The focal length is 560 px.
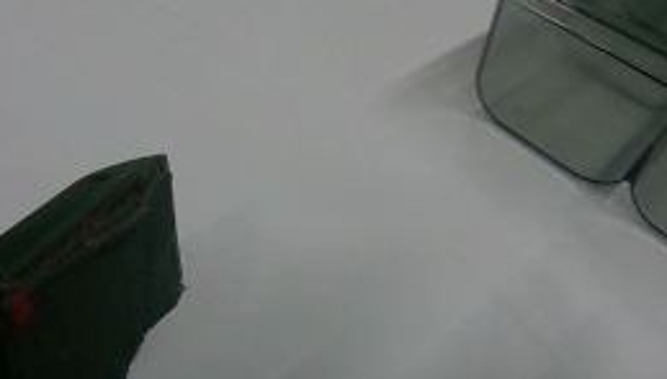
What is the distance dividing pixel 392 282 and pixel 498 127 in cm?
7.5

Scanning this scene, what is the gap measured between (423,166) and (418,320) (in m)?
0.05

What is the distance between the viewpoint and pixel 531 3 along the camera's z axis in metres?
0.15

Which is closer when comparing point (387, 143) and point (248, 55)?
point (387, 143)

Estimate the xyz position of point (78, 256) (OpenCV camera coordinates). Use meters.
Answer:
(-0.029, 0.008, 0.068)

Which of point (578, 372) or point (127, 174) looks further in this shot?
point (578, 372)

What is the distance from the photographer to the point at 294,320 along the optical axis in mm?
134

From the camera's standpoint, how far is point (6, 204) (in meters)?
0.15

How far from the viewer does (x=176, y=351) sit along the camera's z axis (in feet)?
0.42

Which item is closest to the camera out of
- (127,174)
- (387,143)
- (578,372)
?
(127,174)

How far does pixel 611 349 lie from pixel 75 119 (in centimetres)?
16.1

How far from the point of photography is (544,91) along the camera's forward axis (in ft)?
0.55

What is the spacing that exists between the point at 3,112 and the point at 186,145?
5.3 centimetres

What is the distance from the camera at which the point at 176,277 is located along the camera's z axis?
0.09 meters

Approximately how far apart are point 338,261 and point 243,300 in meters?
0.03

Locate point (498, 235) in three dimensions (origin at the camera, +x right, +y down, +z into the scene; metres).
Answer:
(0.047, 0.013, 0.155)

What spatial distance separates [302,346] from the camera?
13.0 centimetres

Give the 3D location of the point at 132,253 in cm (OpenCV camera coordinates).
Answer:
(-2.7, 0.9, 7.9)

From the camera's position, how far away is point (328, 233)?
15.2 centimetres

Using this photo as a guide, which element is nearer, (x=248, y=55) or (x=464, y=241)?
(x=464, y=241)

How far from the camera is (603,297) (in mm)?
145

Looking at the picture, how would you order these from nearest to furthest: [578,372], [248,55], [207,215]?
[578,372]
[207,215]
[248,55]
